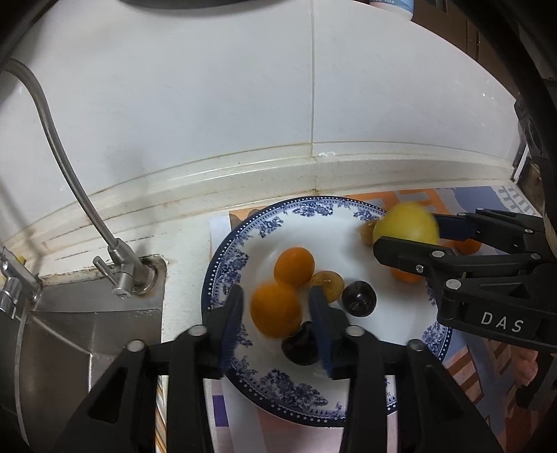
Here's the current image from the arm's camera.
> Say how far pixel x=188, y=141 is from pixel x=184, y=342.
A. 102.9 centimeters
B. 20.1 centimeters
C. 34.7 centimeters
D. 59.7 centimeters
B.
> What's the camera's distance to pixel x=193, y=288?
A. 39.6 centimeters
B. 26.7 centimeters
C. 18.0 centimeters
C.
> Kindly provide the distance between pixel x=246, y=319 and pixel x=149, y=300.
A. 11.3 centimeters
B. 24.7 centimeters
A.
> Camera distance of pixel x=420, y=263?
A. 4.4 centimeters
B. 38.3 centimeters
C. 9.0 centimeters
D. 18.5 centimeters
C.
